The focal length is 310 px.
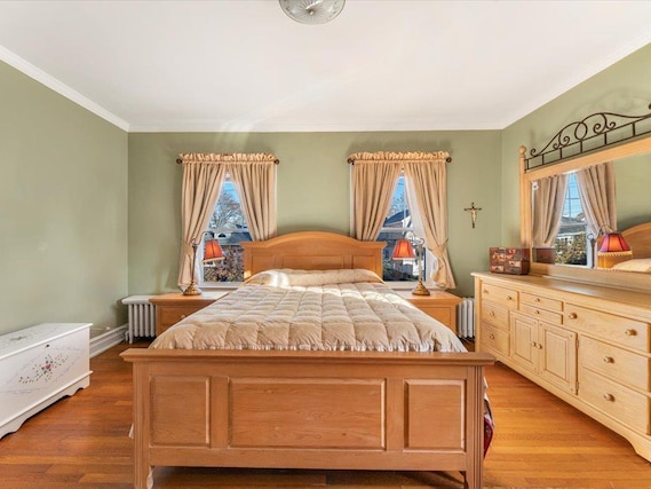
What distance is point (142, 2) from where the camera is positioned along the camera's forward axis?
6.11 ft

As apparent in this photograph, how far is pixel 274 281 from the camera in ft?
10.3

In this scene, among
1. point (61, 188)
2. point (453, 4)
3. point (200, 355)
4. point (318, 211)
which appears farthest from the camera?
point (318, 211)

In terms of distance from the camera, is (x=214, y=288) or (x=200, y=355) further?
(x=214, y=288)

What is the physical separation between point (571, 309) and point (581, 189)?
3.68ft

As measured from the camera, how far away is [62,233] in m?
2.86

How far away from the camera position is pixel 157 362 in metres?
1.53

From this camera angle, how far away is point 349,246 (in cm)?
377

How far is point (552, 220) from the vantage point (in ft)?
10.0

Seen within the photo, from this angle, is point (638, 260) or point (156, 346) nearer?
point (156, 346)

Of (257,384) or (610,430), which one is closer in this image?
(257,384)

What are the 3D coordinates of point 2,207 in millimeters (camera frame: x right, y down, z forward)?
(-2493, -283, 2303)

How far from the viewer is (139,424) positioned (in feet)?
5.01

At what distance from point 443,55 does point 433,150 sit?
61.1 inches

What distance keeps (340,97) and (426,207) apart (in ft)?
5.44

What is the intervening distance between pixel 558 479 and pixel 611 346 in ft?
2.80

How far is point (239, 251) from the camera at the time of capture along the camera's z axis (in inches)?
158

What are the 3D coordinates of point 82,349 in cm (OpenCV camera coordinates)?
(-206, 89, 256)

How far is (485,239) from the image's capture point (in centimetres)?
396

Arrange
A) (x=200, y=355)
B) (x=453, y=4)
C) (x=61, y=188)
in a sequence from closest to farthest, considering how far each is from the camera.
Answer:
(x=200, y=355) < (x=453, y=4) < (x=61, y=188)

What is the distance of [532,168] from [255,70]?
2912 mm

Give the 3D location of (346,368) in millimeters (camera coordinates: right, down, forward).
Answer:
(99, 613, 1555)

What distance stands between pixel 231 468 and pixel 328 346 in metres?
0.92
